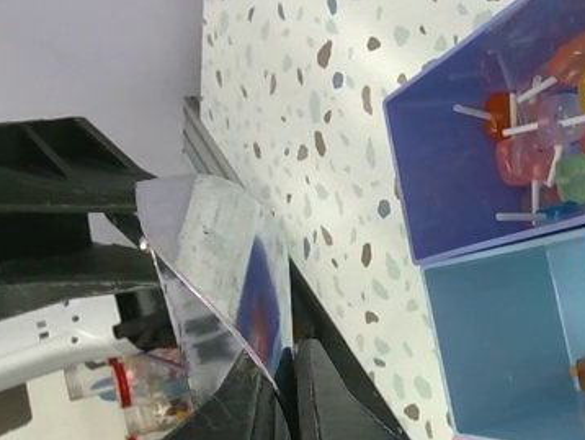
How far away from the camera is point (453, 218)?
11.08 inches

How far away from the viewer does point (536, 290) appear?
0.290 metres

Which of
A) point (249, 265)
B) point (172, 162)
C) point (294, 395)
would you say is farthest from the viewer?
point (172, 162)

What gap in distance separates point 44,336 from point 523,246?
43.8 cm

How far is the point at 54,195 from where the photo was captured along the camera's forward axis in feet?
0.728

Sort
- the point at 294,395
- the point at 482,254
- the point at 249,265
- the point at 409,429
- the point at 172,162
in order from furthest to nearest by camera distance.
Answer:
the point at 172,162, the point at 409,429, the point at 482,254, the point at 249,265, the point at 294,395

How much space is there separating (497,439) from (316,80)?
32.0 centimetres

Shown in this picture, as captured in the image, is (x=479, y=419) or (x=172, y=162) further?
(x=172, y=162)

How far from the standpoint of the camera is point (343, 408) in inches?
3.77

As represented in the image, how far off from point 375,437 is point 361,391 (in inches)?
17.06

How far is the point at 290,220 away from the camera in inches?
22.97

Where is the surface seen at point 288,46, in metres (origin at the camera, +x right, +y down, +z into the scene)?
(-0.003, -0.138, 0.527)

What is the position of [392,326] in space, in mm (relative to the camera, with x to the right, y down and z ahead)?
(70, 74, 443)

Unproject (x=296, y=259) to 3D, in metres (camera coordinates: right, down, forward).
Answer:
(0.004, 0.036, 0.582)

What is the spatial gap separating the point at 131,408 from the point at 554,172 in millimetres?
763

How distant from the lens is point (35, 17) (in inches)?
26.60

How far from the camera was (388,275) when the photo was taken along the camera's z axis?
1.444 feet

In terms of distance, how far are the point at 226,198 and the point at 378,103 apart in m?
0.278

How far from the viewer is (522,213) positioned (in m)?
0.287

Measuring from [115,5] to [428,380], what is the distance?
519 mm

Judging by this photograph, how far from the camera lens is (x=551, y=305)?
292 mm

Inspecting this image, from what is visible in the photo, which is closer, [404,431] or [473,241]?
[473,241]

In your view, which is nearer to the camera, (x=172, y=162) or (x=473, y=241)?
(x=473, y=241)
